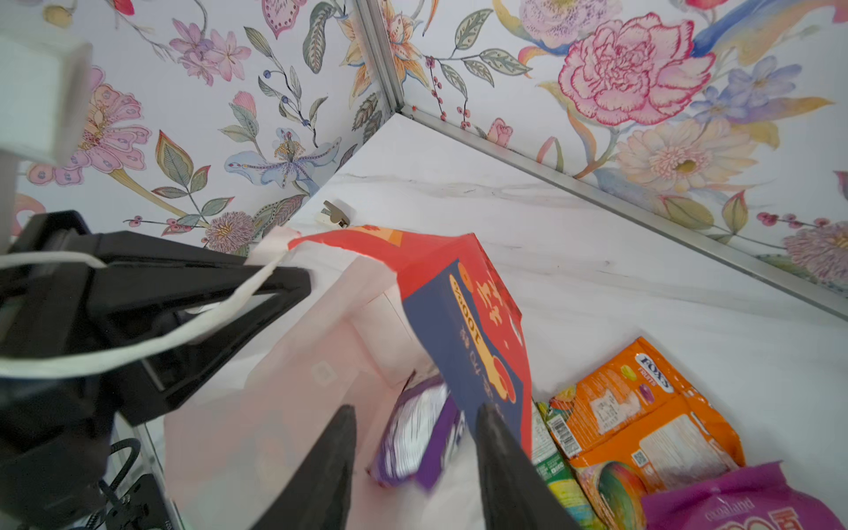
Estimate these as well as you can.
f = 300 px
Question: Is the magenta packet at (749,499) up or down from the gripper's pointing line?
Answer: down

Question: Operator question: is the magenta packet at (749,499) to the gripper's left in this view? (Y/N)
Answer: N

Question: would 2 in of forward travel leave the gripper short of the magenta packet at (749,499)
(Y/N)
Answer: Y

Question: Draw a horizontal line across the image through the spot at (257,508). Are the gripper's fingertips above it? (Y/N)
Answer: Y

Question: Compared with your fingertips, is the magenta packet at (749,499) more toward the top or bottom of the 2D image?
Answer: bottom

